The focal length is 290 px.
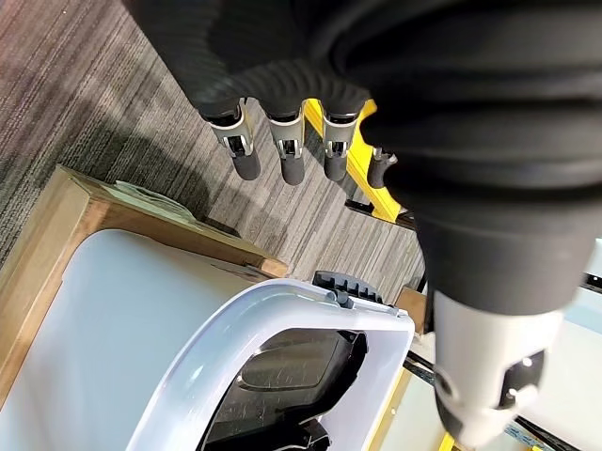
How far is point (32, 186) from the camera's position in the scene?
41.3cm

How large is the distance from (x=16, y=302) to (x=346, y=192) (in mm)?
858

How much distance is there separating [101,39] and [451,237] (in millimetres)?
564

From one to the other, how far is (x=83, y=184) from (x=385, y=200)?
2.273 ft

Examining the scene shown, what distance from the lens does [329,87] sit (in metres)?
0.09

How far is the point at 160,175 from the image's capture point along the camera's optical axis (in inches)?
21.07

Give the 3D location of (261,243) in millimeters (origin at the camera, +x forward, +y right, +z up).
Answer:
(770, -123, -4)

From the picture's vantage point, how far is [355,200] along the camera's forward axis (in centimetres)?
107.7

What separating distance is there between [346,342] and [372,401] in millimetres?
105

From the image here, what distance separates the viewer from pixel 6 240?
408 mm

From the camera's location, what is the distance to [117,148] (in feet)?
1.56

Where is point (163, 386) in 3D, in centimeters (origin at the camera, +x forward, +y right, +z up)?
(13.3, -6.5, -6.5)

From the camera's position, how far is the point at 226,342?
0.14 metres

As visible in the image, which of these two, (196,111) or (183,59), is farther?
(196,111)

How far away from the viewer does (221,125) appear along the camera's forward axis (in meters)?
0.13

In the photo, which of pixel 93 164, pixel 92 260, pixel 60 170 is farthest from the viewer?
pixel 93 164

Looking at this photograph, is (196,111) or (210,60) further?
(196,111)

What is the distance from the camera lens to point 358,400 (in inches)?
17.08

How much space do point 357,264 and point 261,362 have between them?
3.255 ft

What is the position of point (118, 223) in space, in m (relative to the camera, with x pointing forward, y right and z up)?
(0.355, -0.227, 0.023)

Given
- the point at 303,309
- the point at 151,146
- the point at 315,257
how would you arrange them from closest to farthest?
the point at 303,309
the point at 151,146
the point at 315,257

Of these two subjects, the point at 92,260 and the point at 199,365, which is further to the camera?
the point at 92,260

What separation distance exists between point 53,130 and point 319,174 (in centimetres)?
60.9
